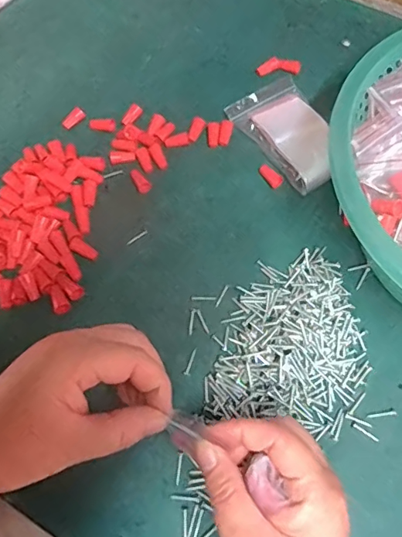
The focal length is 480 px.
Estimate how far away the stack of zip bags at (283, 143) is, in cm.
44.0
